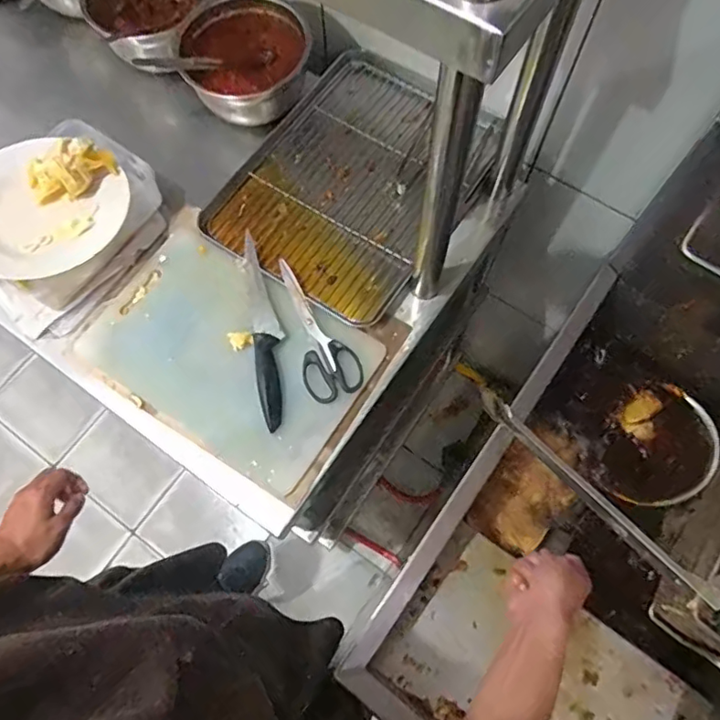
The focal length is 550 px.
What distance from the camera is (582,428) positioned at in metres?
0.80

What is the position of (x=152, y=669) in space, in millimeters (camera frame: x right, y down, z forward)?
(-111, 166, 297)

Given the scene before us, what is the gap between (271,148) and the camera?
2.747ft

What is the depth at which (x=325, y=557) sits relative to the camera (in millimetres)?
1419

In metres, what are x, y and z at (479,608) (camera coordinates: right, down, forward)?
(0.145, 0.302, 0.673)

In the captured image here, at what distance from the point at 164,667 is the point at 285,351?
1.447ft

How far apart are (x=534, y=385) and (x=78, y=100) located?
94.0 cm

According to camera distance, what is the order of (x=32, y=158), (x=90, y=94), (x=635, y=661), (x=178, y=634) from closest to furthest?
(x=178, y=634)
(x=635, y=661)
(x=32, y=158)
(x=90, y=94)

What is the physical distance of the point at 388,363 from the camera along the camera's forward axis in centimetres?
71.7

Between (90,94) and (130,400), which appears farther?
(90,94)

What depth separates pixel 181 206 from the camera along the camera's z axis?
817 millimetres

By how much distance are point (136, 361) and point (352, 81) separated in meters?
0.54

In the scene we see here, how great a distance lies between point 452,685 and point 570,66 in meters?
0.76

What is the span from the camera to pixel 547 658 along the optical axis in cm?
47.7

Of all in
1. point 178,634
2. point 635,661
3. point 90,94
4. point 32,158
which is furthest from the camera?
point 90,94

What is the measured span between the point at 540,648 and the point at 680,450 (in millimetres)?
446

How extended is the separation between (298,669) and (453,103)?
20.42 inches

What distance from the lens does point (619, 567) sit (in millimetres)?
734

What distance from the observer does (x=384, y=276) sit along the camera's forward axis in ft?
2.49

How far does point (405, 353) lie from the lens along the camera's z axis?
0.73 meters

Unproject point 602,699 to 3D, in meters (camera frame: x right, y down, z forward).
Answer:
(0.277, 0.388, 0.632)

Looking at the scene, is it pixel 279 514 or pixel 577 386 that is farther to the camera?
pixel 577 386

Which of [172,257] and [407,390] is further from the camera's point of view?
[407,390]
